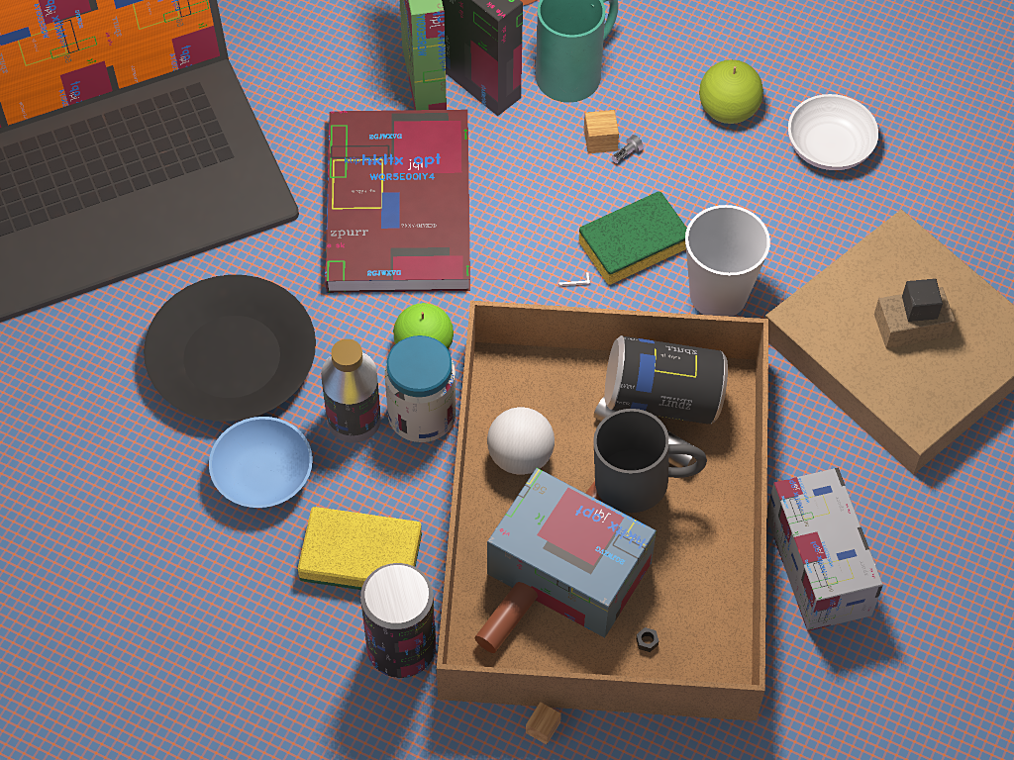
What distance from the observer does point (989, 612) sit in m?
2.105

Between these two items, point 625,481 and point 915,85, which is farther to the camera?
point 915,85

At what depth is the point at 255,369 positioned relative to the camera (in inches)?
87.90

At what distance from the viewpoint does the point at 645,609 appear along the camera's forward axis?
2.101 m

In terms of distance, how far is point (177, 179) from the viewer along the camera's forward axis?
234.3 cm

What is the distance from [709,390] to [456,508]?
27.9cm

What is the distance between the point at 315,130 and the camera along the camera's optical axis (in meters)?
2.393

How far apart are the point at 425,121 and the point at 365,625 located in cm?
63.0

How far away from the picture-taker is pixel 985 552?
2138 millimetres

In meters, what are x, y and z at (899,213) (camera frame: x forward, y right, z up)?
(2.290, 0.413, 0.175)

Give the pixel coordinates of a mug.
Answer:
[637, 460]

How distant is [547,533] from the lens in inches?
81.13

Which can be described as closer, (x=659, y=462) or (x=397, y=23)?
(x=659, y=462)

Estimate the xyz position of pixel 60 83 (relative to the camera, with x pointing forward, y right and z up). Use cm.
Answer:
(235.4, -48.2, 32.0)

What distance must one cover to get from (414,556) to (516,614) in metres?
0.116

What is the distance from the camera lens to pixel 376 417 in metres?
2.180

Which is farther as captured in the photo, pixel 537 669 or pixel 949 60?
pixel 949 60

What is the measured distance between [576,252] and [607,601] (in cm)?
44.6
